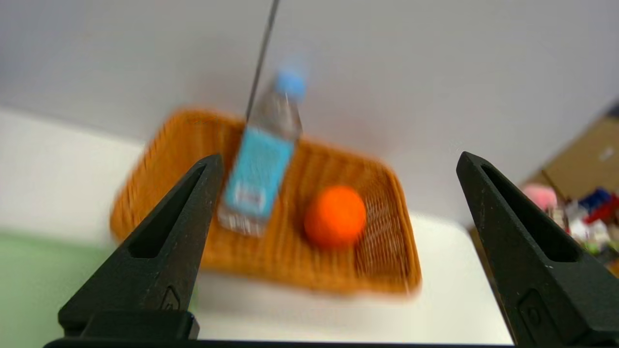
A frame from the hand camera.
The orange width? Tell me briefly.
The orange measures 7.2 cm across.
